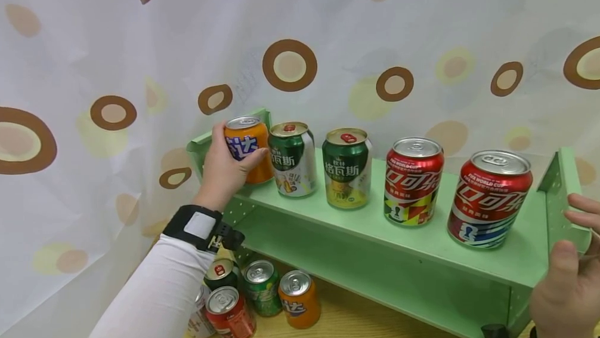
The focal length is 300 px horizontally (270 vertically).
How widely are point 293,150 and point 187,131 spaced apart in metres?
0.290

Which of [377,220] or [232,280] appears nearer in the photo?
[377,220]

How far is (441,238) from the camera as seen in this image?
34.9 cm

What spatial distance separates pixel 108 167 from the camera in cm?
58.8

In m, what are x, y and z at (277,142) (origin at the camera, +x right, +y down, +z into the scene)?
(-0.030, -0.040, 0.407)

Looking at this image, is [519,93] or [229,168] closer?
[229,168]

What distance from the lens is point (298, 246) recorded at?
56.1 centimetres

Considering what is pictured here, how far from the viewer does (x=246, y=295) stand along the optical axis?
52.1 cm

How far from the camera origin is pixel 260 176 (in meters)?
0.498

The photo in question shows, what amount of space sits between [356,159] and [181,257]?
255 mm

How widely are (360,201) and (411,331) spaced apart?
0.984 ft

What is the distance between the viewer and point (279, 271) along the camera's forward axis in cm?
54.1

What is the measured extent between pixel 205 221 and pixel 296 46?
372 millimetres

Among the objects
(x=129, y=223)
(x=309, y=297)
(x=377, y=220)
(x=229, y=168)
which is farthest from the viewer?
(x=129, y=223)

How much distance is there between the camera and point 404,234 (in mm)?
362

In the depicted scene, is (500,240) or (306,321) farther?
(306,321)

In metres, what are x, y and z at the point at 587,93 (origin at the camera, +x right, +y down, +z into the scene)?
(0.538, -0.157, 0.522)

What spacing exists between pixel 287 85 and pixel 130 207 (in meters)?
0.422

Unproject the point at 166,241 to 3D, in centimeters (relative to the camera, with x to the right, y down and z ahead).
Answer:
(-16.6, 10.1, 37.8)

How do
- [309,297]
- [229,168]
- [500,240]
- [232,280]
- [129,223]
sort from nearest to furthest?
[500,240], [229,168], [309,297], [232,280], [129,223]

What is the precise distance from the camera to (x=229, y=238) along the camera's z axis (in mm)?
442

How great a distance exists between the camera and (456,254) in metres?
0.322

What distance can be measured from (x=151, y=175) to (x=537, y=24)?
0.828 metres
